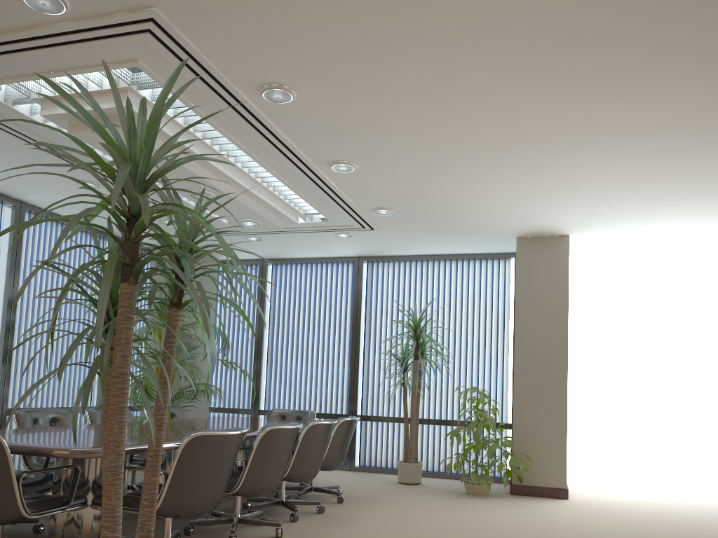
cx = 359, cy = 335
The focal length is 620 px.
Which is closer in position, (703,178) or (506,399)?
(703,178)

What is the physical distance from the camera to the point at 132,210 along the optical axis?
1.73 meters

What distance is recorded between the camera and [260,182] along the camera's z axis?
5832 mm

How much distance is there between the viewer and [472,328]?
8.47 meters

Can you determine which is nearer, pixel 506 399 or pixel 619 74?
pixel 619 74

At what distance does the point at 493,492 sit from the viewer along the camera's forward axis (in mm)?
7289

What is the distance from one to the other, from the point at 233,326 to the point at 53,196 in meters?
3.54

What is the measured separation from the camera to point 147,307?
915 centimetres

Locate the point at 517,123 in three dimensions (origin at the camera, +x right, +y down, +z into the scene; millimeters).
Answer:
(1113, -1480, 4332)

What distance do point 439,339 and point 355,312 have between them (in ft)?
4.12

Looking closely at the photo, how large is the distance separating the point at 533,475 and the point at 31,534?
5.11 m

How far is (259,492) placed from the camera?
178 inches

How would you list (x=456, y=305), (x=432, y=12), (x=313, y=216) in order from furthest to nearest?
1. (x=456, y=305)
2. (x=313, y=216)
3. (x=432, y=12)

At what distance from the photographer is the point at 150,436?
6.21 feet

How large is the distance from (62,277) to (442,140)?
5.18 metres

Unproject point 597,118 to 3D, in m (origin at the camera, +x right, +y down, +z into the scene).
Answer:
(1.62, -1.47, 4.21)

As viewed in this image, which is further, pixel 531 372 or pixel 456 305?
pixel 456 305

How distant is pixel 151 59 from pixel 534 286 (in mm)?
5029

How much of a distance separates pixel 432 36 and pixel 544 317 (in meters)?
4.53

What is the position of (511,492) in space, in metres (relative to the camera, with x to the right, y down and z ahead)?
(1.76, 1.83, 7.14)

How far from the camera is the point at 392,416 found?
8.62m

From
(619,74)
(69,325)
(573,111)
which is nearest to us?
(619,74)

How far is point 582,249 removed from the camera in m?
7.92
